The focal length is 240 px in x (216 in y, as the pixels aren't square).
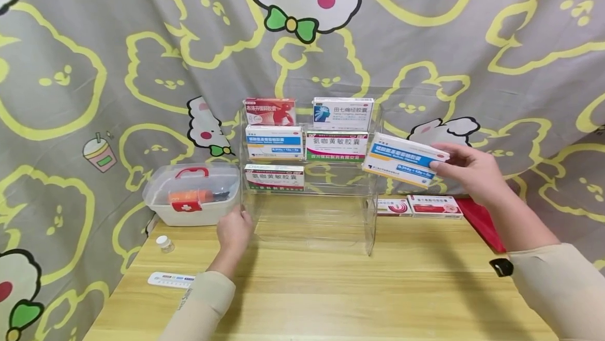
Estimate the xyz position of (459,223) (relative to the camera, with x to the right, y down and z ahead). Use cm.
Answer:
(42.0, 15.7, 64.0)

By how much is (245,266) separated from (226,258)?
149 millimetres

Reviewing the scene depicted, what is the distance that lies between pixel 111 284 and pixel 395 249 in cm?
66.8

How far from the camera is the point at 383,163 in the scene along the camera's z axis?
1.465 ft

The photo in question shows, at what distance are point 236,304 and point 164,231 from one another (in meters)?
0.320

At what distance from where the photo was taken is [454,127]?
0.580 metres

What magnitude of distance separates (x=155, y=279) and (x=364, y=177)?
59.7cm

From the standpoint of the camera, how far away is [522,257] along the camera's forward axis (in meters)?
0.307

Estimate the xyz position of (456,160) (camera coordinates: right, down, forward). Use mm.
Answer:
(266, -18, 416)

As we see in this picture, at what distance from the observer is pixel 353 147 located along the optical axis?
54.0 centimetres

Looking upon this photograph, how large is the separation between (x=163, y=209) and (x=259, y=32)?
1.699 feet

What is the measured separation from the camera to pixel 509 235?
341 mm

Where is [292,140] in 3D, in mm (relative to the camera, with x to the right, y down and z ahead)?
(-21, -73, 538)

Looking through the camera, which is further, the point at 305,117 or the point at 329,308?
the point at 305,117

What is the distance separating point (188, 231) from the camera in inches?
26.20

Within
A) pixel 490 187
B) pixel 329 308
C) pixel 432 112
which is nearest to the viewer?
pixel 490 187

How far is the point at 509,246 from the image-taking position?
344 mm

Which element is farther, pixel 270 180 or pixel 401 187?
pixel 401 187

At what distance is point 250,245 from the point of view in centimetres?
60.9

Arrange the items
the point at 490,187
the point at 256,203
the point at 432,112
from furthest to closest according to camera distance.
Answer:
1. the point at 256,203
2. the point at 432,112
3. the point at 490,187

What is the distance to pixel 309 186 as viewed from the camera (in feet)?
2.406

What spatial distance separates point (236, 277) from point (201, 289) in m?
0.177

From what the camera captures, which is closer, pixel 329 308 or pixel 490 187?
pixel 490 187
